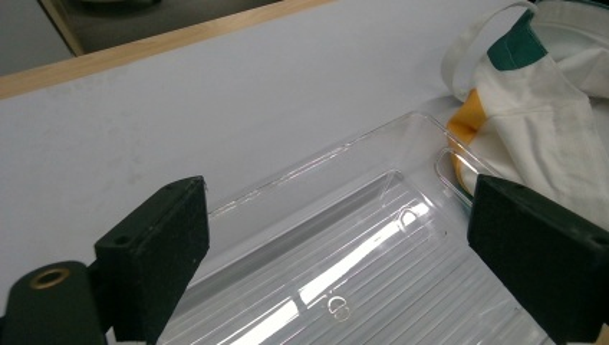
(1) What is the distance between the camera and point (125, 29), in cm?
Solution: 147.8 cm.
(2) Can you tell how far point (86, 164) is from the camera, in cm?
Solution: 29.6 cm.
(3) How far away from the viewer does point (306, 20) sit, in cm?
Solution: 46.6 cm.
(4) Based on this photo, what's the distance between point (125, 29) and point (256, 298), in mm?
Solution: 1684 mm.
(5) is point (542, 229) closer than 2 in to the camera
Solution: No.
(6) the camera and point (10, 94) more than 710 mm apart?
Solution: No.
